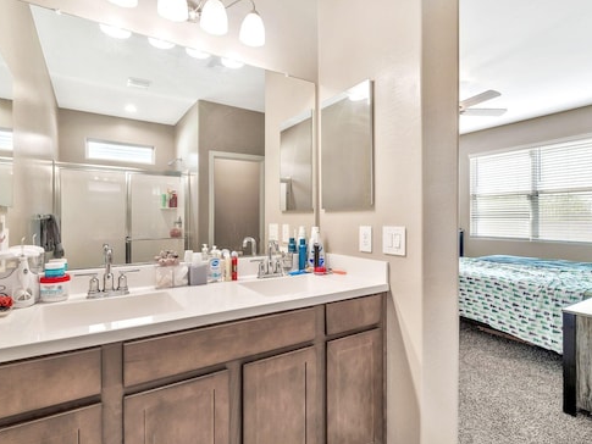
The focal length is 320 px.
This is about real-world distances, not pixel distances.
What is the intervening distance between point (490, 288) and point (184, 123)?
309 centimetres

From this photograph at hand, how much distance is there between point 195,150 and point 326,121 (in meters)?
0.80

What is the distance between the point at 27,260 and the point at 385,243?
57.8 inches

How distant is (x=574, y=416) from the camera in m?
1.94

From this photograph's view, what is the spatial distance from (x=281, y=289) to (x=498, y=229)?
4943 millimetres

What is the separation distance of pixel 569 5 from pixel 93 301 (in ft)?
11.5

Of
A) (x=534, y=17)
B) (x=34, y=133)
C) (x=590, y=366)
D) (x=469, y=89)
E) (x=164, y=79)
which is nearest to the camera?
(x=34, y=133)

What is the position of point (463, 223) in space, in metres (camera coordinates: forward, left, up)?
(5.68, -2.96, -0.03)

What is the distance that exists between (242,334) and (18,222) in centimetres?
98

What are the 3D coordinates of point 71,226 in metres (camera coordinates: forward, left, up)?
(1.37, 0.97, -0.02)

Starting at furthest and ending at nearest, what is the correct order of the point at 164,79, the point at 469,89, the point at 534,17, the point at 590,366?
1. the point at 469,89
2. the point at 534,17
3. the point at 590,366
4. the point at 164,79

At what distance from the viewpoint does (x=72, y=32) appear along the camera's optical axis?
4.44 feet

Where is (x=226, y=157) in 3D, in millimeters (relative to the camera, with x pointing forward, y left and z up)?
(1779, 389, 358)

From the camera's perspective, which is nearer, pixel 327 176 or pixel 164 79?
pixel 164 79

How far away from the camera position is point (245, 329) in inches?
44.9

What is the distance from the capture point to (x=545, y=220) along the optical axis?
471 centimetres

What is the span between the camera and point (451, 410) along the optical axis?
1.43 metres

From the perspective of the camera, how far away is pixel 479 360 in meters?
2.70

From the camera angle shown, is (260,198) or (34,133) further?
(260,198)

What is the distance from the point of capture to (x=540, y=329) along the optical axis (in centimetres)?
268

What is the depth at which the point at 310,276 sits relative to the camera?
1790 millimetres

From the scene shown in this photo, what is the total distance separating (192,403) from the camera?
3.41 ft

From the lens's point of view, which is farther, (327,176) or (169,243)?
(327,176)
